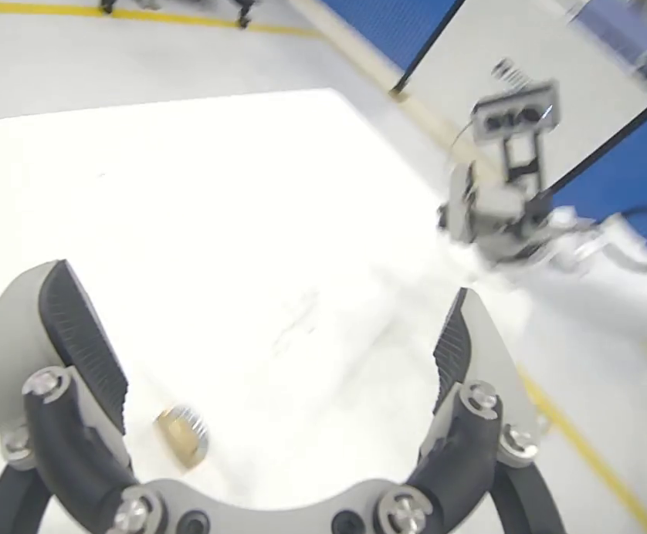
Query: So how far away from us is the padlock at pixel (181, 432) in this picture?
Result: ~0.255 metres
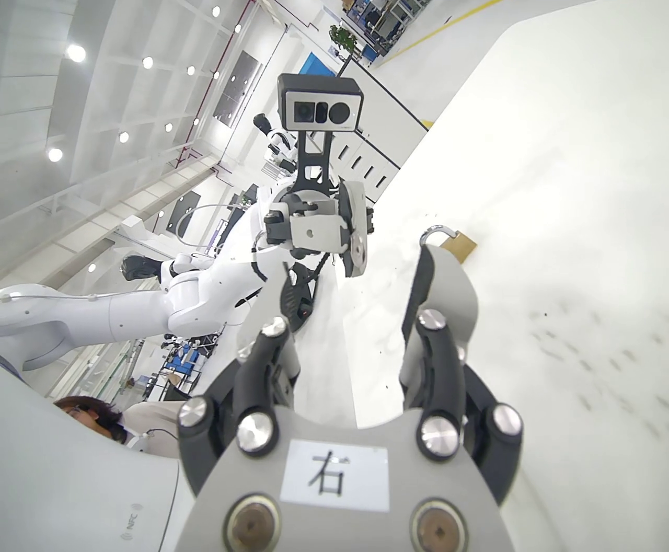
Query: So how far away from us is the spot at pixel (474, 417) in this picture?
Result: ~0.064 metres
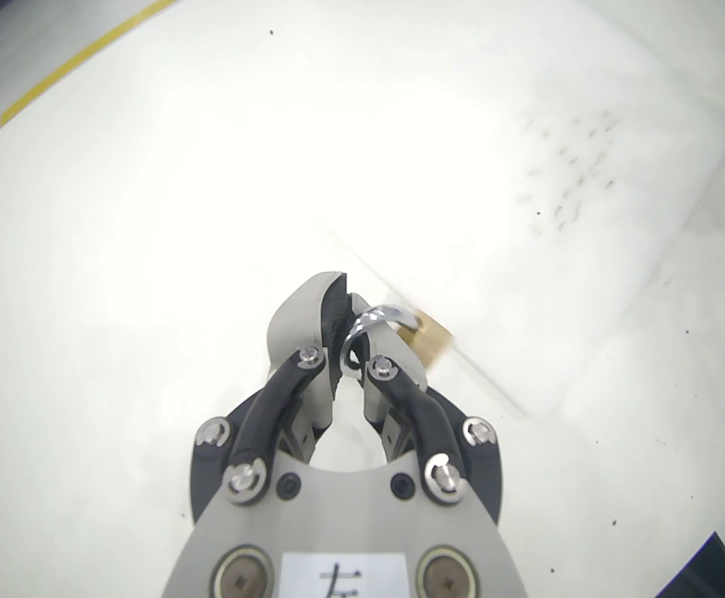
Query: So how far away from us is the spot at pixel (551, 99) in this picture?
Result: ~0.186 metres
